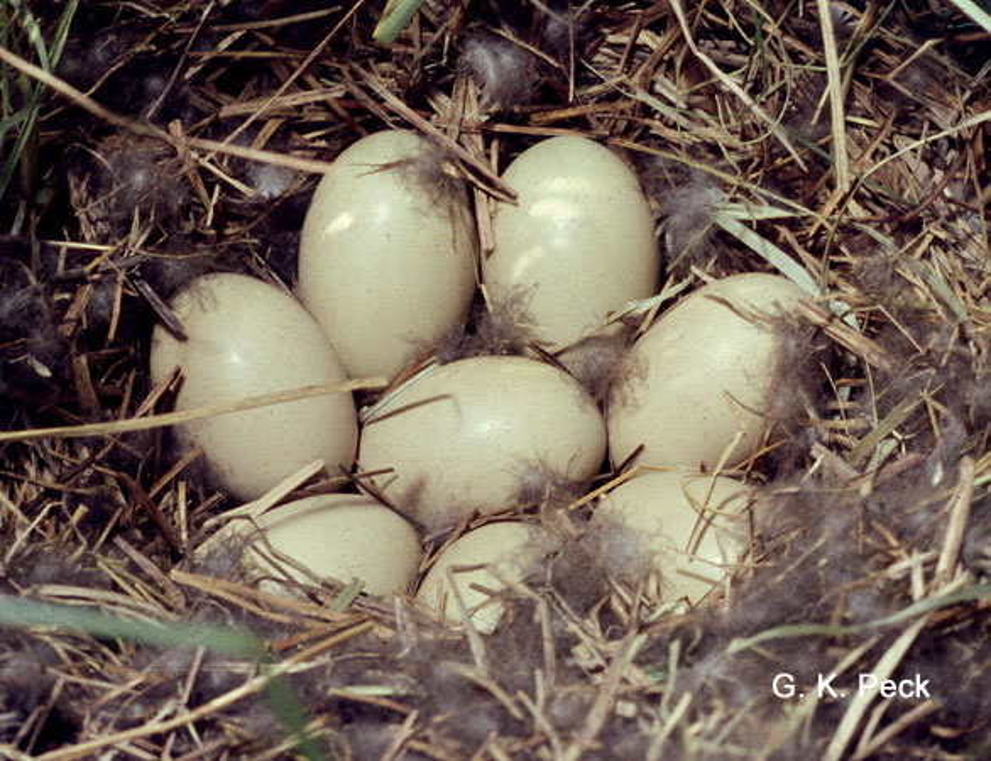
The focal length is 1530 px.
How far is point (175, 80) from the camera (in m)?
0.34
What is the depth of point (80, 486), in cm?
32.5
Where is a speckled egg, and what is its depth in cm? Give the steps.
Location: (388, 252)
Edge pixels: (377, 374), (396, 131)
Apparent span = √((396 - 377)² + (374 - 131)²) = 244 px
Actual span ≈ 5.4 cm
Distance = focal length · actual span / apparent span = 1530 · 5.4 / 244 = 33.9 cm
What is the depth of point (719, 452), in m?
0.33
